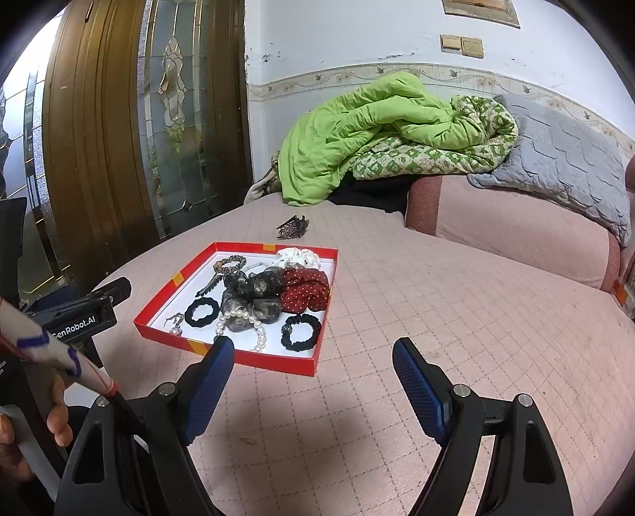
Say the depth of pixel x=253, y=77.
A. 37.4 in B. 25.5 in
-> A
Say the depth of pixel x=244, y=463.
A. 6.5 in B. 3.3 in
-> A
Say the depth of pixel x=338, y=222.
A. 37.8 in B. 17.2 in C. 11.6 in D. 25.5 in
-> D
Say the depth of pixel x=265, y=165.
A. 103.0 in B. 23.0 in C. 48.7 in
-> C
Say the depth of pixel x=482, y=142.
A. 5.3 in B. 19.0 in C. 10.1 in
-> B
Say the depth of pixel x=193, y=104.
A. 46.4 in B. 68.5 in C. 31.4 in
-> C
